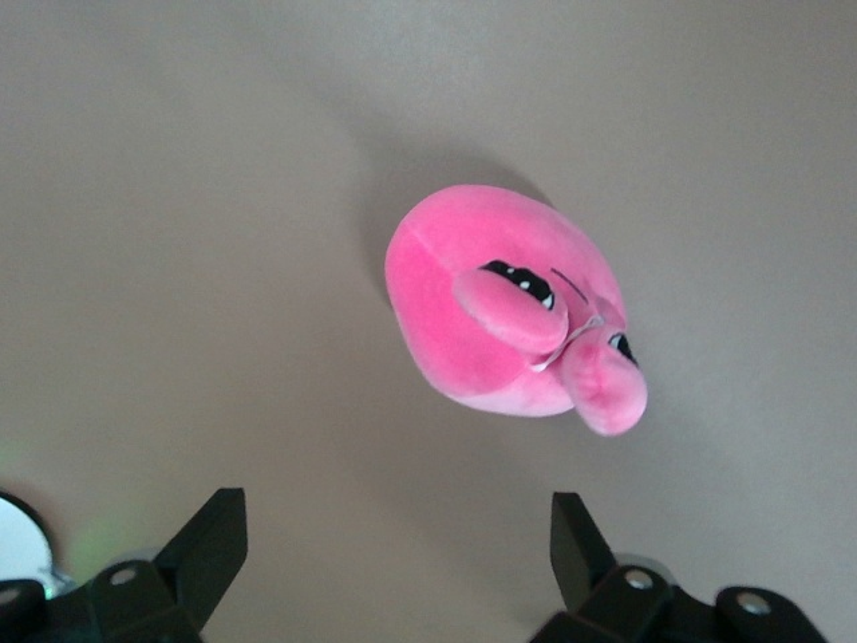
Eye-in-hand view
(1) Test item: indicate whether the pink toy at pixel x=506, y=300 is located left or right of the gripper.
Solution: right
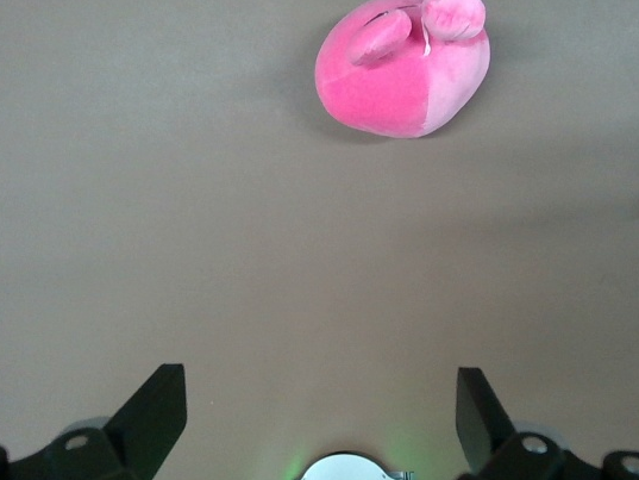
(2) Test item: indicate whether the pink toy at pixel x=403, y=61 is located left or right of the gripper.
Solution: right
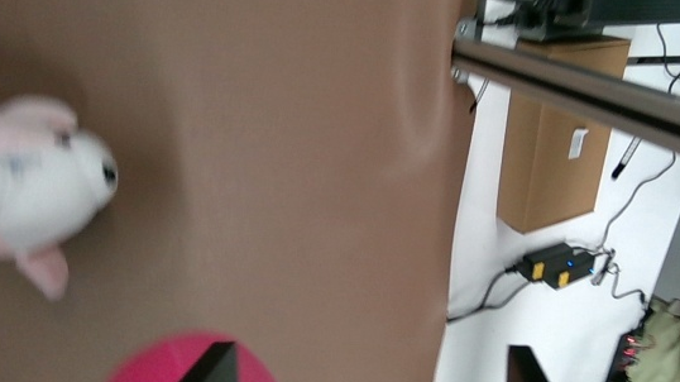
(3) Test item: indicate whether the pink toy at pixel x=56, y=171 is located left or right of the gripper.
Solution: left
